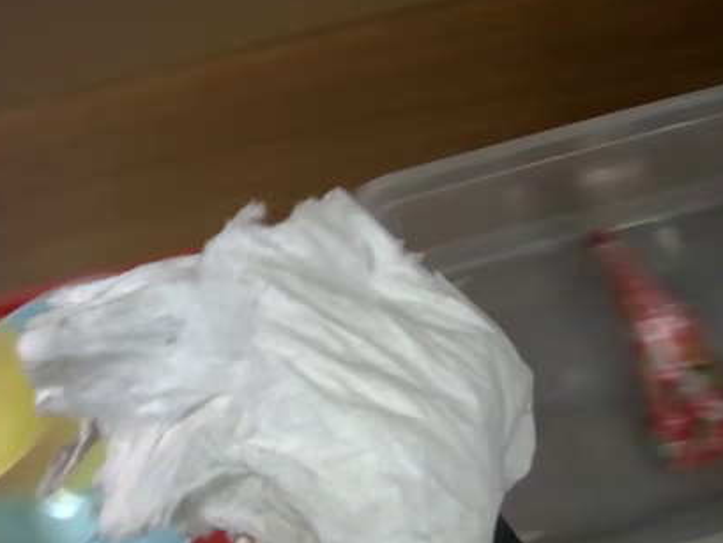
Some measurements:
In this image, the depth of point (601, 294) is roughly 32.5 centimeters.
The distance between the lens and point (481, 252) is 33.6 centimeters.
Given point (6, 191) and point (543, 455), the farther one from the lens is point (6, 191).
